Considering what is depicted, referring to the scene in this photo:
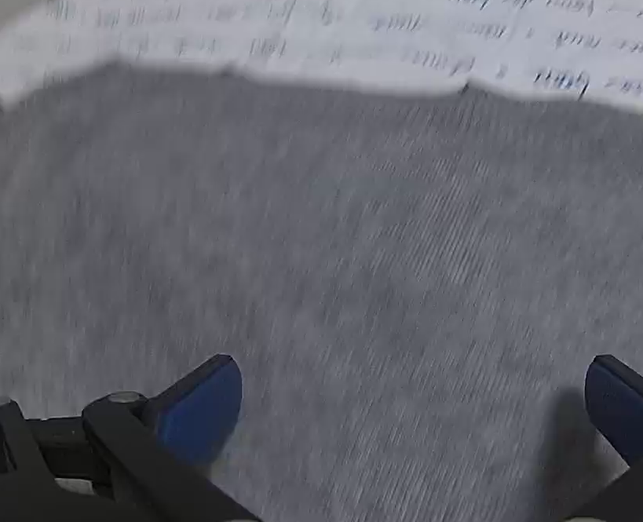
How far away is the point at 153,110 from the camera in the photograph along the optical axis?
284mm

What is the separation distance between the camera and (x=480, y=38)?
370mm

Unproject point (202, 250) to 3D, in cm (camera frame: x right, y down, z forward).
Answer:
(-4.3, -0.3, 20.9)

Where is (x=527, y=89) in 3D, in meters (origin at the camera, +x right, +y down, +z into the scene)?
(0.116, -0.097, 0.310)

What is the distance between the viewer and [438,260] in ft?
0.63

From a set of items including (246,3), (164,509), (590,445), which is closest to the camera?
(164,509)

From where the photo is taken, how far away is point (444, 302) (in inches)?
7.13

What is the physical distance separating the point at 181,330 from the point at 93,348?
1.51 inches

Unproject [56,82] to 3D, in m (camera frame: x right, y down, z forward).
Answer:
(-0.193, -0.122, 0.378)

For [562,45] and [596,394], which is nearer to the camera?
[596,394]

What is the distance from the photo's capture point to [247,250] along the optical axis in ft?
0.68

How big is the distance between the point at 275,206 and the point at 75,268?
84 mm

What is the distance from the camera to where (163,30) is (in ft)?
1.52

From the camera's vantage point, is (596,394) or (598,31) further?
(598,31)

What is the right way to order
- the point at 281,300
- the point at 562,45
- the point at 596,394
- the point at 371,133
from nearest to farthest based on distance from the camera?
the point at 596,394 → the point at 281,300 → the point at 371,133 → the point at 562,45

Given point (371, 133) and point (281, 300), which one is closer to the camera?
point (281, 300)

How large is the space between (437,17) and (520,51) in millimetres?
84

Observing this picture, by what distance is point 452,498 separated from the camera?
5.91 inches

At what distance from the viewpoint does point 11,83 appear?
431 mm

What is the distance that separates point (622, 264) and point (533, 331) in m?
0.05

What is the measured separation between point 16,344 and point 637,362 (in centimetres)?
22.7

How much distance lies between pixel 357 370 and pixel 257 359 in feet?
0.10

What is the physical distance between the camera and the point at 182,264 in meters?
0.21
